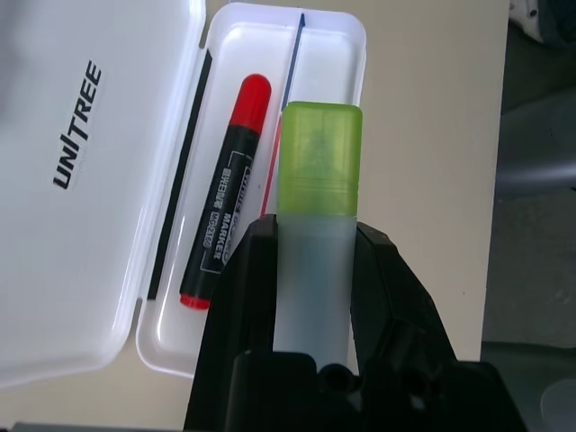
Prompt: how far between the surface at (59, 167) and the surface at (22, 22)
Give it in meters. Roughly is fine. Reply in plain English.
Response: Measured in 3D, the distance from the surface at (59, 167) to the surface at (22, 22) is 0.05 meters.

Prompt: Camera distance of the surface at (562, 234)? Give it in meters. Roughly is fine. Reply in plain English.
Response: The distance between the lens and the surface at (562, 234) is 0.90 meters.

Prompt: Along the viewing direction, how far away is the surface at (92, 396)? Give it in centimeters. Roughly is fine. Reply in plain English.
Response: The z-distance from the camera to the surface at (92, 396) is 18 centimeters.

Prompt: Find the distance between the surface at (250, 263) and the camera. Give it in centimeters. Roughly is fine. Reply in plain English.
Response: Relative to the camera, the surface at (250, 263) sits at a depth of 9 centimeters.

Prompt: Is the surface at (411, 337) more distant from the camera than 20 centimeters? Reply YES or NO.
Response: NO.

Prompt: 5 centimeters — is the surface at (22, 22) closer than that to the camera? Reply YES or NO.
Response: NO.

